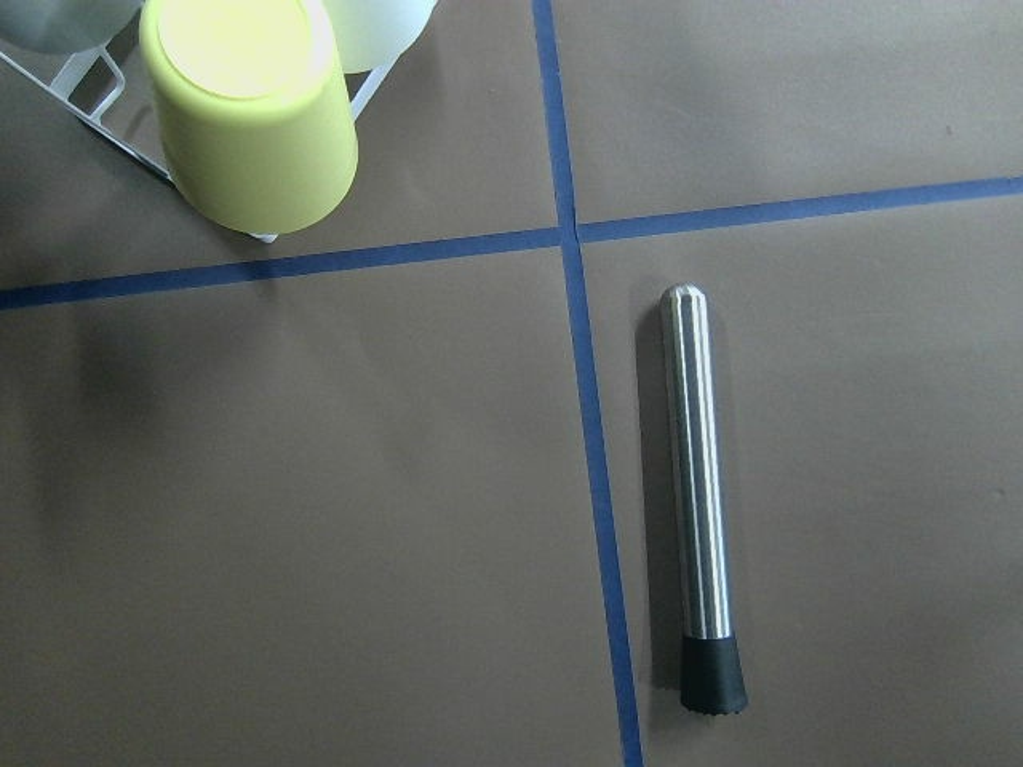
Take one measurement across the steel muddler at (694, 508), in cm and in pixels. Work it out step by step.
Actual span ~ 20.6 cm
Edge pixels: (672, 289), (715, 715)
Apparent span = sqrt((715 - 672)**2 + (715 - 289)**2) = 428 px
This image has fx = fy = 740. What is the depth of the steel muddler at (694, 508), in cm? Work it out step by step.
Depth = focal length * actual span / apparent span = 740 * 20.6 / 428 = 35.6 cm
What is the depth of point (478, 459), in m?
0.38
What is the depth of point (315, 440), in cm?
37.5
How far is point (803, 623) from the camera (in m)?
0.38
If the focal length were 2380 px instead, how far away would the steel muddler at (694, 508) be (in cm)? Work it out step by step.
Depth = focal length * actual span / apparent span = 2380 * 20.6 / 428 = 114.6 cm
